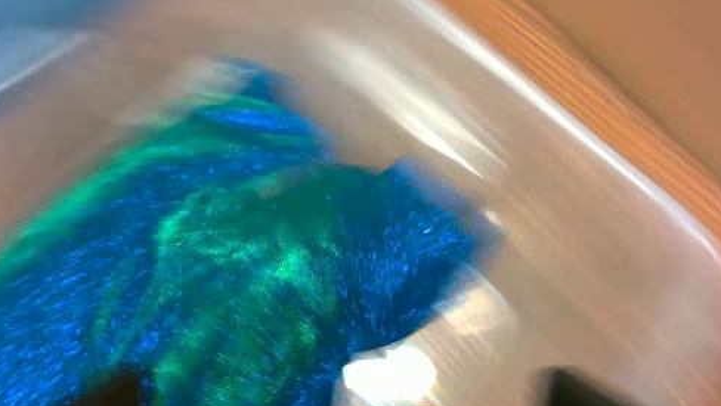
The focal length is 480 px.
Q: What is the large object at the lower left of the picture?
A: A piece of cloth
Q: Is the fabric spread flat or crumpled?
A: The fabric is crumpled.
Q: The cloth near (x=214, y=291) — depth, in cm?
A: Approximately 22.1 centimeters.
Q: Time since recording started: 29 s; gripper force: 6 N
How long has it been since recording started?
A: 29 seconds
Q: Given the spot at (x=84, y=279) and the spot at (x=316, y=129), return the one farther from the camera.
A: The spot at (x=316, y=129).
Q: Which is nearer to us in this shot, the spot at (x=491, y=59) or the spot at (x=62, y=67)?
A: The spot at (x=62, y=67).
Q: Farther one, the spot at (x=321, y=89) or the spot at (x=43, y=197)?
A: The spot at (x=321, y=89).
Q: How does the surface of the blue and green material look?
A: Shiny and shimmering
